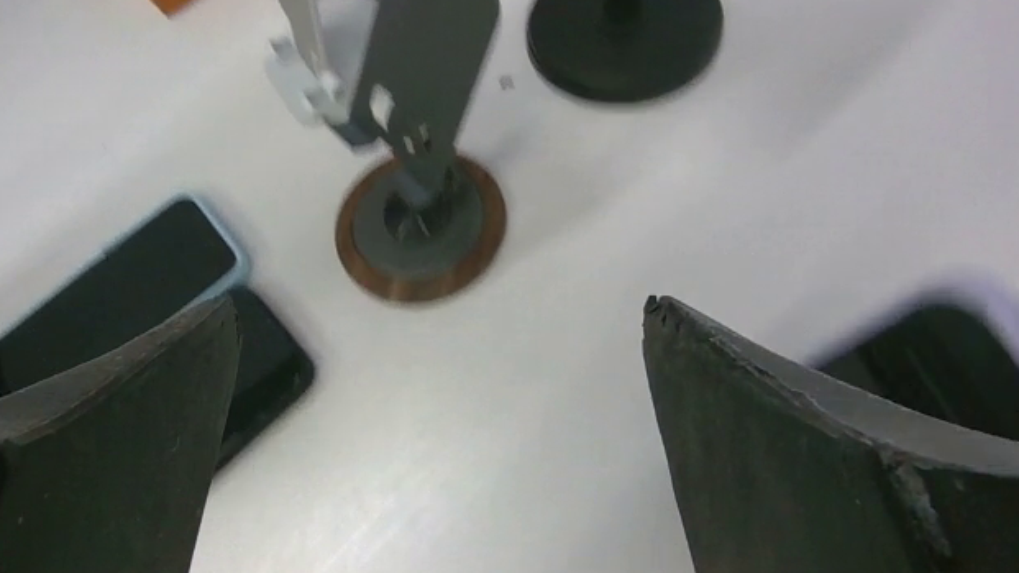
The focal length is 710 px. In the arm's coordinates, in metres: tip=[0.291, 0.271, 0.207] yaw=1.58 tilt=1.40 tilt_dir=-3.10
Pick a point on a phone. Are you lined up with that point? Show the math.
Phone: at (176, 261)
Going straight down, the gripper lands at: (521, 477)
Error right in the picture ~ -0.185 m
Error up in the picture ~ 0.119 m
Picture right, in the arm's axes = (cos(yaw), sin(yaw)) = (cos(1.58), sin(1.58)) = (-0.009, 1.000)
Picture up, in the arm's axes = (-sin(yaw), cos(yaw)) = (-1.000, -0.009)
Move = error right * picture right + error up * picture up = -0.185 * (-0.009, 1.000) + 0.119 * (-1.000, -0.009) = (-0.117, -0.186) m
Target = tip + move = (0.291, 0.271) + (-0.117, -0.186) = (0.174, 0.085) m
Distance to move = sqrt((-0.117)**2 + (-0.186)**2) = 0.220 m
Lined up (within 0.02 m)? 0.220 >= 0.02, so no
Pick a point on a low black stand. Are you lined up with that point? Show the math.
Low black stand: at (626, 22)
Going straight down, the gripper lands at: (521, 477)
Error right in the picture ~ 0.074 m
Error up in the picture ~ 0.242 m
Picture right, in the arm's axes = (cos(yaw), sin(yaw)) = (cos(1.58), sin(1.58)) = (-0.009, 1.000)
Picture up, in the arm's axes = (-sin(yaw), cos(yaw)) = (-1.000, -0.009)
Move = error right * picture right + error up * picture up = 0.074 * (-0.009, 1.000) + 0.242 * (-1.000, -0.009) = (-0.243, 0.072) m
Target = tip + move = (0.291, 0.271) + (-0.243, 0.072) = (0.048, 0.343) m
Distance to move = sqrt((-0.243)**2 + 0.072**2) = 0.253 m
Lined up (within 0.02 m)? 0.253 >= 0.02, so no
